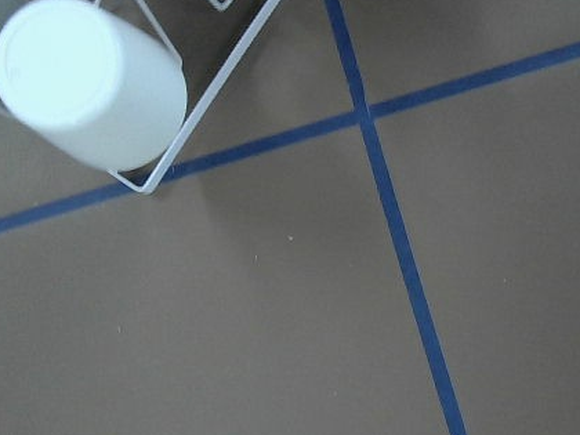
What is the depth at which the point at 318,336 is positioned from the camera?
0.413m

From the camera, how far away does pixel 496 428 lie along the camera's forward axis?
0.392 meters

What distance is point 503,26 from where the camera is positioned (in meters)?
0.412

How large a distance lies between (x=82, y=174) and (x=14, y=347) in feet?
0.406

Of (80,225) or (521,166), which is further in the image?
(80,225)

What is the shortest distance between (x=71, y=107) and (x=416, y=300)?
238mm

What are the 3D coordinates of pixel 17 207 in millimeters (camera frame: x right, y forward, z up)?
(-188, 451, 7)

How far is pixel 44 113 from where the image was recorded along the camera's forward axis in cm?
27.7

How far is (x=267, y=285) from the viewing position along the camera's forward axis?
0.421 metres

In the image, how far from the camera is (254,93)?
1.420 ft

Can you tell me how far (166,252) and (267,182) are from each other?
0.267ft

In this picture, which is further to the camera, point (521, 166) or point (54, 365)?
point (54, 365)

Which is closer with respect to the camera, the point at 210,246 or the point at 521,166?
the point at 521,166

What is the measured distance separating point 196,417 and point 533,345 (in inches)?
8.54

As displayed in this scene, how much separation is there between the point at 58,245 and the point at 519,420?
12.56 inches

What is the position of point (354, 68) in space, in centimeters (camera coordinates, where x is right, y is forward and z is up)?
(4.3, 42.4, 10.0)

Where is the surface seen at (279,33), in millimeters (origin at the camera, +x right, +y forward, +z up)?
(-7, 434, 125)

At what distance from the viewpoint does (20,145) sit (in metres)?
0.454

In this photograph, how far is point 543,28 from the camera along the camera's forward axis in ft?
1.338

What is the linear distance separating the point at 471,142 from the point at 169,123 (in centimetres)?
19.4

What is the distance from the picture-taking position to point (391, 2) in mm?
424
